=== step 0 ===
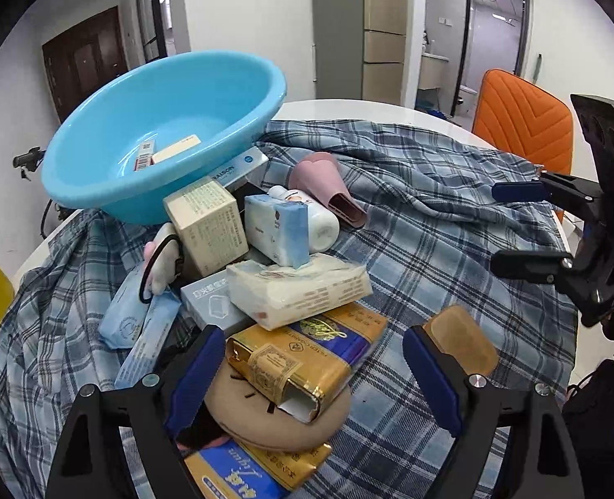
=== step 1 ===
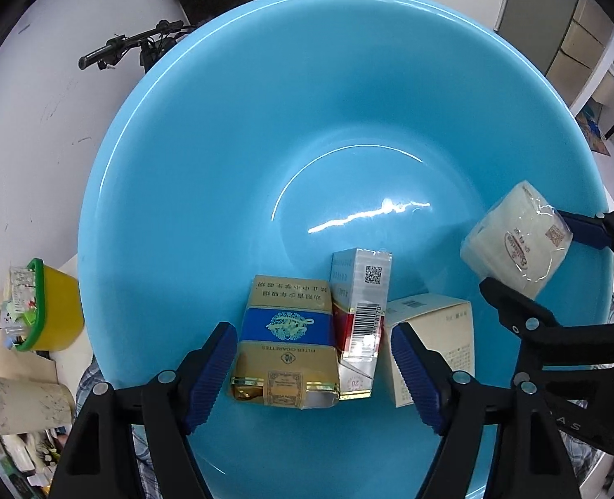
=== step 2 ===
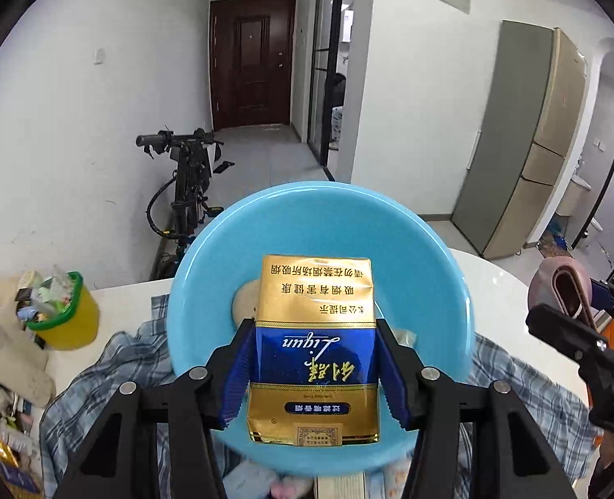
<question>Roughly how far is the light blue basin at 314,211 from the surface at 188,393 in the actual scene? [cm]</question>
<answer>26.9 centimetres.</answer>
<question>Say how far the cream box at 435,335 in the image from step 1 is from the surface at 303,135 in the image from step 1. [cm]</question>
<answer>16.0 centimetres.</answer>
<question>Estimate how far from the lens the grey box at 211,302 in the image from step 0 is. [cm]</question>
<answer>15.6 centimetres.</answer>
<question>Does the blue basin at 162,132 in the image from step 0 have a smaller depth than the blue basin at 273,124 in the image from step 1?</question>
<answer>No.</answer>
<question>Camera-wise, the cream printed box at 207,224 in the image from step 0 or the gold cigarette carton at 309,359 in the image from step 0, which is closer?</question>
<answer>The gold cigarette carton.</answer>
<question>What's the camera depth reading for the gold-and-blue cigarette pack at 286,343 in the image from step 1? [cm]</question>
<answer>13.4 centimetres.</answer>
